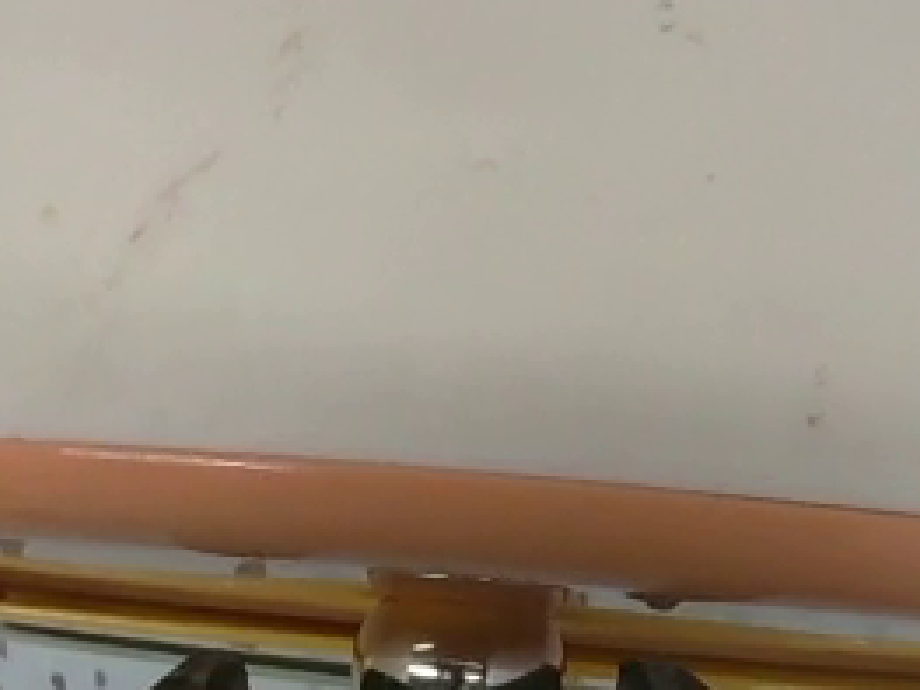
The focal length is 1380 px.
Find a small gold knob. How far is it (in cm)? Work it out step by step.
Position in the image: (463, 681)
Edge pixels: (355, 682), (568, 682)
Apparent size = 568 - 355 = 213 px
True size ≈ 2.3 cm
Depth = focal length * true size / apparent size = 1380 * 2.3 / 213 = 14.9 cm
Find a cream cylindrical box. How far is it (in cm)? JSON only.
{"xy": [585, 40], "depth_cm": 10.8}
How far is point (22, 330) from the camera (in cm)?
11.4
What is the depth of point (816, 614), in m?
0.111
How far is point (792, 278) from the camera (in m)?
0.105
